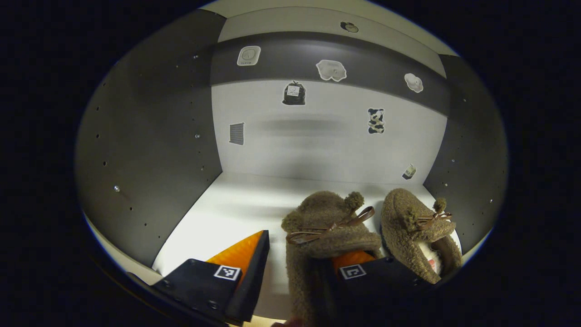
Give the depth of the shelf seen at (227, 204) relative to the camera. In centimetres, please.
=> 20.4
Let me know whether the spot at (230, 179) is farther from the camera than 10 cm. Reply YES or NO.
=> YES.
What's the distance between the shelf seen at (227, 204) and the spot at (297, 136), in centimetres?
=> 17.0
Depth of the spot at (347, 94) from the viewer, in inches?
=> 7.2
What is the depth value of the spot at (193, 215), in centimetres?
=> 17.0
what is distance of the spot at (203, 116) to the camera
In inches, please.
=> 7.6
